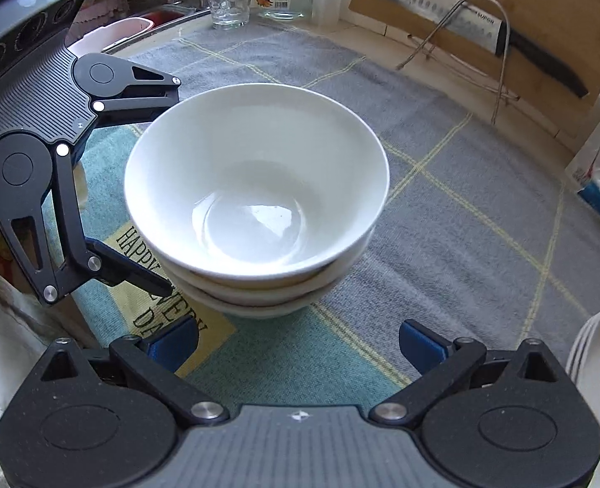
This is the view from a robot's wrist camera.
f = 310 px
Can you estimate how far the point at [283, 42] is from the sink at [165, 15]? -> Just about 38.4 centimetres.
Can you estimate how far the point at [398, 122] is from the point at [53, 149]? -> Just about 29.9 centimetres.
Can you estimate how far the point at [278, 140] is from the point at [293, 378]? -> Just about 12.8 centimetres.
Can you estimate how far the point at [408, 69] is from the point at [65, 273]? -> Just about 44.7 centimetres.
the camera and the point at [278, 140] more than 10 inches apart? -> no
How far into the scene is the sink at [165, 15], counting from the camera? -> Looks like 51.5 centimetres.
